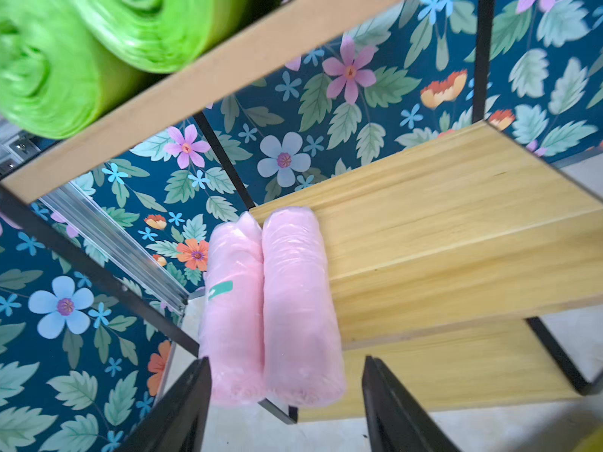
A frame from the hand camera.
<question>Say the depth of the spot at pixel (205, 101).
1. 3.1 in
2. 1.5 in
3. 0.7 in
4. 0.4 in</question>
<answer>1. 3.1 in</answer>
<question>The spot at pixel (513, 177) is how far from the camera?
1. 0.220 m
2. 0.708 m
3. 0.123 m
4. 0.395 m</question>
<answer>1. 0.220 m</answer>
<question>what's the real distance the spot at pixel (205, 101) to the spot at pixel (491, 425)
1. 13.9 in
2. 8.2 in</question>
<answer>1. 13.9 in</answer>
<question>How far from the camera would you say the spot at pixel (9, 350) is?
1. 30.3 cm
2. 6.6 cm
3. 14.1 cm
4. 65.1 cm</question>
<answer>1. 30.3 cm</answer>
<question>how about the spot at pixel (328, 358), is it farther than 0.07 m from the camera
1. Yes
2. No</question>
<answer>1. Yes</answer>
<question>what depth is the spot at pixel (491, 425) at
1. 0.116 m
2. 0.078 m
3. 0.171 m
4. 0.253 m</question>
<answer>4. 0.253 m</answer>
